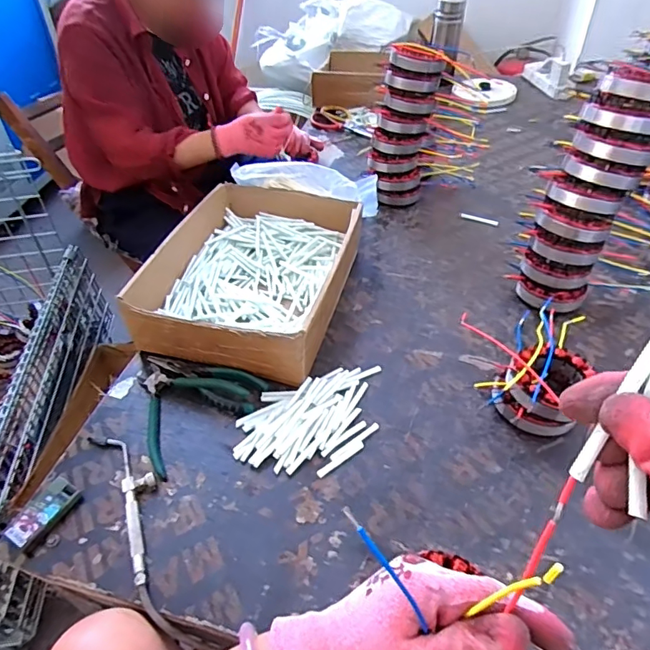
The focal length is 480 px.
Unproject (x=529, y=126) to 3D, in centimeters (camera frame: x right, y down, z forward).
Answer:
(47.5, -46.6, 114.3)

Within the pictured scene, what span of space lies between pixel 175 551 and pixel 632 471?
37.9cm

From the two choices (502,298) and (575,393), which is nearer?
(575,393)

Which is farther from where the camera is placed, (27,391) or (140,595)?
(27,391)

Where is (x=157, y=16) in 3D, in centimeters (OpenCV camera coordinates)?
(-32.5, -59.7, 88.6)

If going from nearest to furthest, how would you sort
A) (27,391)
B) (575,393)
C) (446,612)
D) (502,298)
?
1. (575,393)
2. (446,612)
3. (502,298)
4. (27,391)

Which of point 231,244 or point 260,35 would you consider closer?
point 231,244

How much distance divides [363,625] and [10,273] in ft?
4.17

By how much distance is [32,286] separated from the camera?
1.21 metres

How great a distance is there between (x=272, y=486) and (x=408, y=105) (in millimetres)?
630

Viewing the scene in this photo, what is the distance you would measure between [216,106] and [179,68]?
5.22 inches

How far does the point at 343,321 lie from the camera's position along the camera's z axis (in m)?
0.67

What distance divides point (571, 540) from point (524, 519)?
0.04 metres

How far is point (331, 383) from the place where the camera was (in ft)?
1.88

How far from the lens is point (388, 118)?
31.78 inches

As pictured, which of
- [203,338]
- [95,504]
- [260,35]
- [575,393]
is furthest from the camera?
[260,35]

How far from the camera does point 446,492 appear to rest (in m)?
0.49

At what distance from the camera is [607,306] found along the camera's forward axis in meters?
0.69

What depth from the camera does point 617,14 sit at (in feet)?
4.09

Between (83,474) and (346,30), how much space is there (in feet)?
4.44

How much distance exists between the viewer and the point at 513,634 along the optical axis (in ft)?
0.83

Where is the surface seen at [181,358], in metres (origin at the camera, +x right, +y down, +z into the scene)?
(-0.185, 0.042, 0.604)

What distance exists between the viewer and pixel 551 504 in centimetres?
48.0
